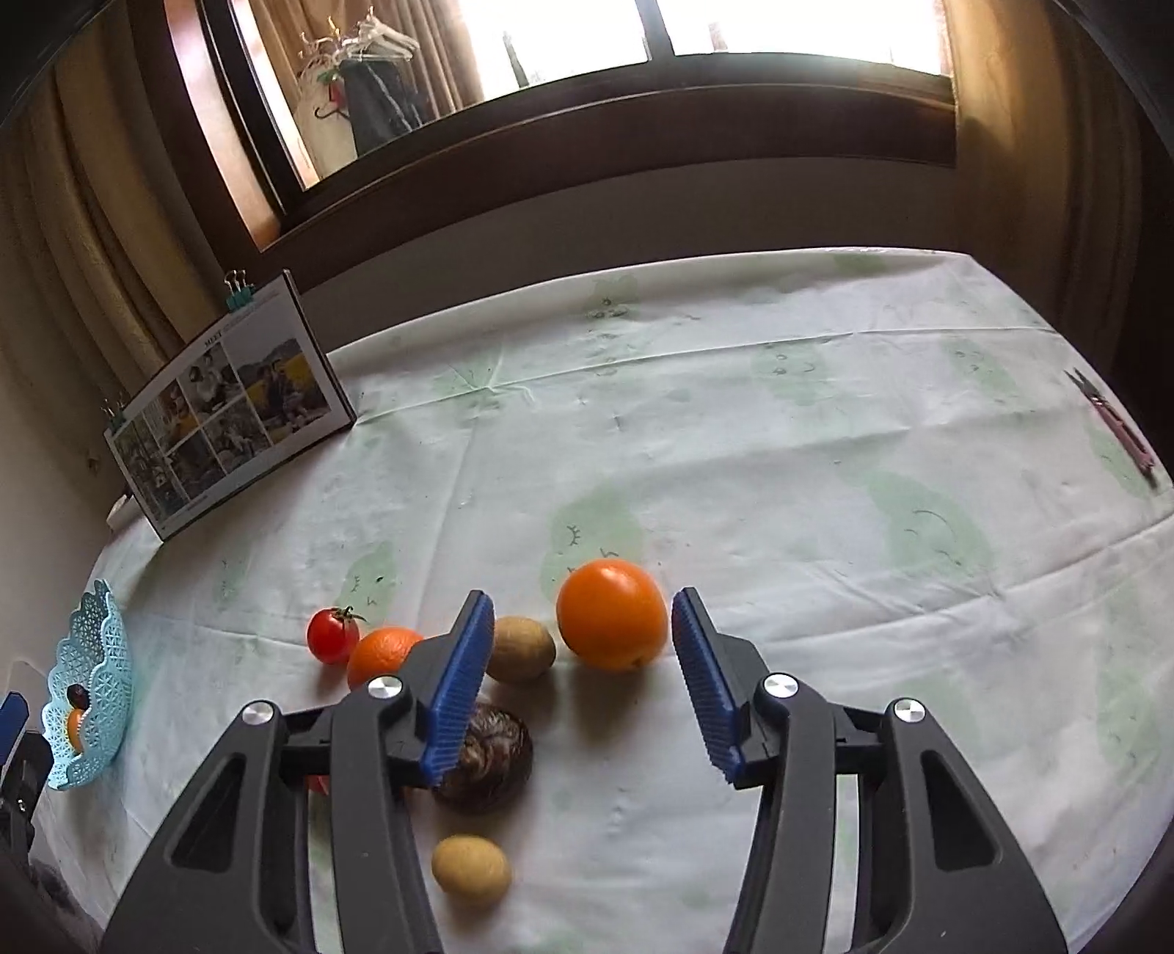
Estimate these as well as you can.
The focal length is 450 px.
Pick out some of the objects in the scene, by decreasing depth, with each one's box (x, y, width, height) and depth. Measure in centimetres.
teal binder clip: [225, 269, 30, 42], 26.4 cm
red cherry tomato: [307, 607, 55, 58], 17.7 cm
small brown potato: [486, 616, 70, 67], 15.1 cm
orange fruit: [347, 627, 76, 62], 14.5 cm
orange fruit: [556, 558, 112, 113], 14.1 cm
brown mushroom: [433, 700, 100, 115], 12.4 cm

